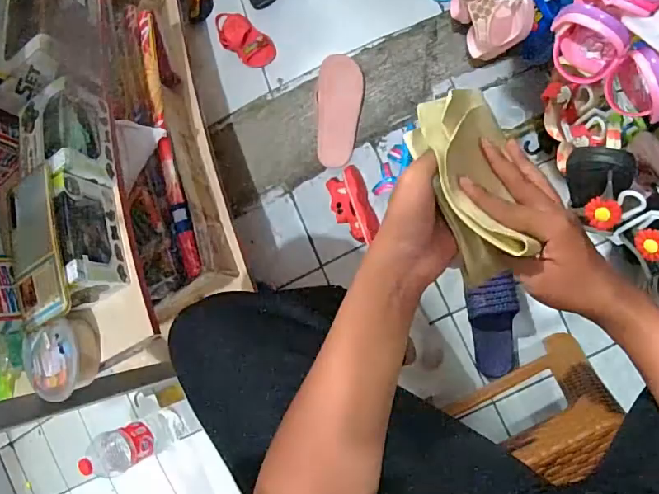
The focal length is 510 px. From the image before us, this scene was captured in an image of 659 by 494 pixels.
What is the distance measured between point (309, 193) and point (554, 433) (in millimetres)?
688

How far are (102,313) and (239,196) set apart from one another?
22.99 inches

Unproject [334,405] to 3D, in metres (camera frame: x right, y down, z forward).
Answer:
(0.000, 0.123, 0.387)

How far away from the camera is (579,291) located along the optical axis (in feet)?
1.225

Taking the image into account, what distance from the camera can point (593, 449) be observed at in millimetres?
468

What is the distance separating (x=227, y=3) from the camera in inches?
44.35

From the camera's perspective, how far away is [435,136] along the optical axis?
0.410 m

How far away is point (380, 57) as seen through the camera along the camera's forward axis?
3.280ft

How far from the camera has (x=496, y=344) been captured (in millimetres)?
929

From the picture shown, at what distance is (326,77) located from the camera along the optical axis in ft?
3.224

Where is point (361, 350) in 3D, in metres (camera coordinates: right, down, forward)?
(0.024, 0.082, 0.402)

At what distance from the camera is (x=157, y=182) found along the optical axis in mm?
748

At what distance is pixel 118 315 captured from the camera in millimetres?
553

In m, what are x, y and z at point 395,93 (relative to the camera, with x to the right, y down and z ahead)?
(0.125, -0.317, 1.014)
